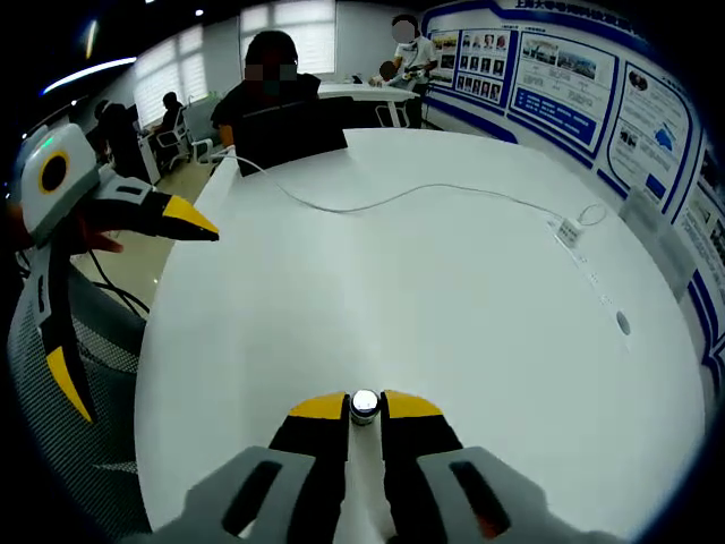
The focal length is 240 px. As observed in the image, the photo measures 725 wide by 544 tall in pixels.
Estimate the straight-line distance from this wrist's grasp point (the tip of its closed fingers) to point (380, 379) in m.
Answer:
0.039

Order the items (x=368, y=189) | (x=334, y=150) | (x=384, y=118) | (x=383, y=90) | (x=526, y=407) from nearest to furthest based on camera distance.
(x=526, y=407)
(x=368, y=189)
(x=334, y=150)
(x=383, y=90)
(x=384, y=118)

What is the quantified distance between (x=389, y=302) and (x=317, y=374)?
0.087 metres

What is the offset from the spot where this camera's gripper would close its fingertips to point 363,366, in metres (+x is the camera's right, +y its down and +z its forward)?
(-0.006, 0.002, 0.044)

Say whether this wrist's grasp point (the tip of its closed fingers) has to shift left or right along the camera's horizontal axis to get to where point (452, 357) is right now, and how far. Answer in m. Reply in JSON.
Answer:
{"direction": "right", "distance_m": 0.064}

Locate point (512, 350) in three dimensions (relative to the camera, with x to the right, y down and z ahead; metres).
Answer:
(0.129, 0.061, 0.176)

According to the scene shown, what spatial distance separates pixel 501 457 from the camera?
11.9 cm

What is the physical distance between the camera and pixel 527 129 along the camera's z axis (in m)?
1.647

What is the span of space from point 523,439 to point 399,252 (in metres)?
0.215

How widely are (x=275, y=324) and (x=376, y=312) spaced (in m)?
0.086

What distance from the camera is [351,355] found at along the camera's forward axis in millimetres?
175

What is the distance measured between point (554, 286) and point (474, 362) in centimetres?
16.3

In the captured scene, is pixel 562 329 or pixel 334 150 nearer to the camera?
pixel 562 329

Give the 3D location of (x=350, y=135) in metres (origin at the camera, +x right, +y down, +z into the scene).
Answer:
(-0.039, -0.363, 0.517)

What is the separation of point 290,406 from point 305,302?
91mm

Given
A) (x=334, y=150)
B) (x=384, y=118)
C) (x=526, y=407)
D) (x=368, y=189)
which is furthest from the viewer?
(x=384, y=118)

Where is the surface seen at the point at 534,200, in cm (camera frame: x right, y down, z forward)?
(32.7, -15.8, 36.3)

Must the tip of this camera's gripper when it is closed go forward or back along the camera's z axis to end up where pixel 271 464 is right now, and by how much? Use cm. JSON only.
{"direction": "back", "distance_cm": 7.7}

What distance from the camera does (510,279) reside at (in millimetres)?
229

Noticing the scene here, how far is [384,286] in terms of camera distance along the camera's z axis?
21.8cm

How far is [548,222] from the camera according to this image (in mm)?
316

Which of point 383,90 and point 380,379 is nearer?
point 380,379

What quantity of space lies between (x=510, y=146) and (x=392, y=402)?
881 mm

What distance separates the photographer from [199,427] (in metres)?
0.124

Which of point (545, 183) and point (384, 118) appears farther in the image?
point (384, 118)

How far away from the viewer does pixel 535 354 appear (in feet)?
0.565

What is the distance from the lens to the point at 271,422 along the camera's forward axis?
0.137 metres
